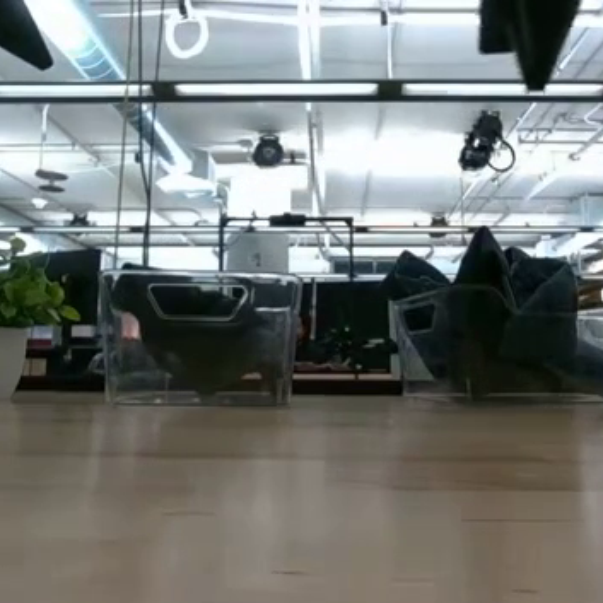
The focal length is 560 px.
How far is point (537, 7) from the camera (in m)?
0.287
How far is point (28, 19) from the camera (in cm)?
41.0
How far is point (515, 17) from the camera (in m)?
0.326
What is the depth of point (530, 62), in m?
0.315
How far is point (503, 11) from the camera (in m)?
0.339
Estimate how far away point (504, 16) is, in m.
0.341
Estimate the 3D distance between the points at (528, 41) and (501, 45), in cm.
9.1
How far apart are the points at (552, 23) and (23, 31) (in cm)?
36.5
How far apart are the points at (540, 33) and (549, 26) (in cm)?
0.5
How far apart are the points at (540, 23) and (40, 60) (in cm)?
35.2
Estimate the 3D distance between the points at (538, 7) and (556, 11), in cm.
0.9
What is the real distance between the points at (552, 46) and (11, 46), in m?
0.381
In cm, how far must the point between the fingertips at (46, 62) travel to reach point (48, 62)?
0.2
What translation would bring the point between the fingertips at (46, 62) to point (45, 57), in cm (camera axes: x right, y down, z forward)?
0.1, -0.2, -0.5
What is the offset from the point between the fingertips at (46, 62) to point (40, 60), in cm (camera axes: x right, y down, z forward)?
-0.2, 0.2, -0.7
